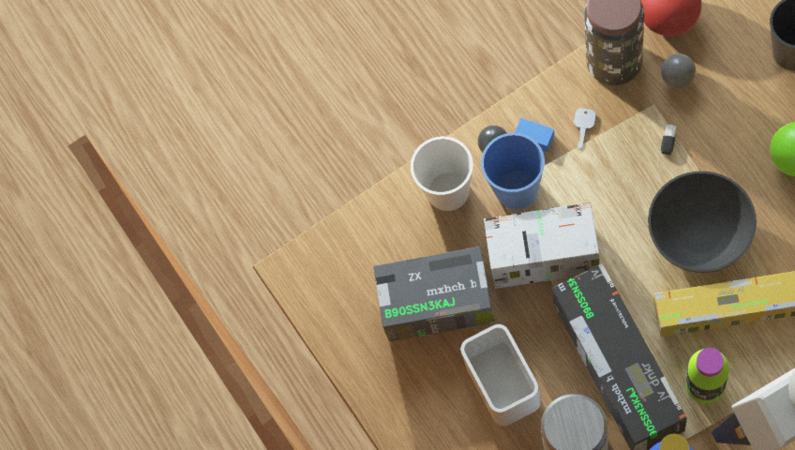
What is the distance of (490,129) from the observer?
2169 mm

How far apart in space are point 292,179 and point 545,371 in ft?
2.92

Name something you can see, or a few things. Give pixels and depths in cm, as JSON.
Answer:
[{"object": "key", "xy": [584, 122], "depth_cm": 219.3}, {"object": "bin", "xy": [501, 375], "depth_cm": 209.9}]

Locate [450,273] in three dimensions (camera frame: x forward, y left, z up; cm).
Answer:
(208.8, -6.2, -5.7)

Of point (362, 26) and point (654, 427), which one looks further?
point (362, 26)

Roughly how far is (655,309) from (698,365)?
0.14 metres

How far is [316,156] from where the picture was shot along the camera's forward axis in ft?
9.47

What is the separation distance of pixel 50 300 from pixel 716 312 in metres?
1.23

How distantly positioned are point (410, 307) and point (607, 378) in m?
0.24

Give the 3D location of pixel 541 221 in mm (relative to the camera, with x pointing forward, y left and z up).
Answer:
(2080, -169, 4)

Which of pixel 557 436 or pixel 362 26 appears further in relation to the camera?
pixel 362 26

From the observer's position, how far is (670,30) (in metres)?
2.18

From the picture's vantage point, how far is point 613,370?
201.6 cm

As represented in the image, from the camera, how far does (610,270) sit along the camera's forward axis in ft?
6.98

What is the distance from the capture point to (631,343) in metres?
2.02

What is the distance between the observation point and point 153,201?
2894 mm

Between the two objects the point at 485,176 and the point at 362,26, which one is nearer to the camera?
the point at 485,176

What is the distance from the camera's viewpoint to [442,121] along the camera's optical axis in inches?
113.46
